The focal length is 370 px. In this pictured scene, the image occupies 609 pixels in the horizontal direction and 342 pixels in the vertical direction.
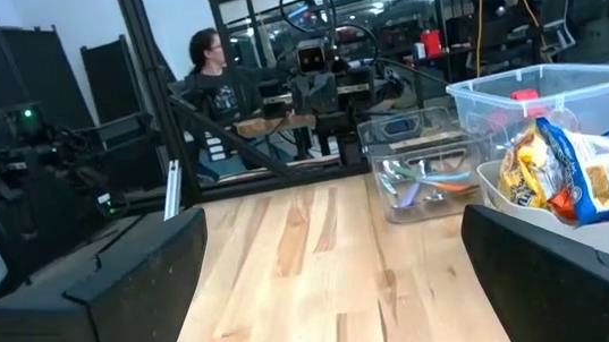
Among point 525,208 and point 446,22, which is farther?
point 446,22

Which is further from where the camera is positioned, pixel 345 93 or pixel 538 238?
pixel 345 93

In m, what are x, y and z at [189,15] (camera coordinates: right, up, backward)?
(-1.109, 1.510, -3.549)

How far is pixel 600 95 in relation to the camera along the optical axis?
41.3 cm

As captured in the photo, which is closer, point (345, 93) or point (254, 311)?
point (254, 311)

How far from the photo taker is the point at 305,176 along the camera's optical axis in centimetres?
77.4

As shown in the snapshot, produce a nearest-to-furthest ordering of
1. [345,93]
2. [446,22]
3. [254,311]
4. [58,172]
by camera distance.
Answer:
[254,311] → [345,93] → [58,172] → [446,22]

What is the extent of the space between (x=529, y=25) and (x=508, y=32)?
0.261 metres

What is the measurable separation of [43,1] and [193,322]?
13.561 ft

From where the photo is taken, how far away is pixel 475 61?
4.124 m

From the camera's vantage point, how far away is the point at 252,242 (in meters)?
0.576

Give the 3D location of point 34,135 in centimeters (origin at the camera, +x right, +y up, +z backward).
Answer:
(-55.3, 7.3, -75.4)

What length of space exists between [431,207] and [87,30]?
12.992 ft

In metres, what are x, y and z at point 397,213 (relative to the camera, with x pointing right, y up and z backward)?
(0.135, -0.062, -0.536)

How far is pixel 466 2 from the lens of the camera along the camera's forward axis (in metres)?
4.140

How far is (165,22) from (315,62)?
3.474 metres

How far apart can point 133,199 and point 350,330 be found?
0.684 m

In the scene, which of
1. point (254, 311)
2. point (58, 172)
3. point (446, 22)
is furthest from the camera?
point (446, 22)

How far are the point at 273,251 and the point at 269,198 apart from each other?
23.0 centimetres

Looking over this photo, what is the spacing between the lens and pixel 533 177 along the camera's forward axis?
360 mm

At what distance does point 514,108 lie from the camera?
1.450 ft

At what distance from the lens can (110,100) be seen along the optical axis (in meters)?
3.422

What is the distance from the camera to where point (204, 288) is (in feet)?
1.579
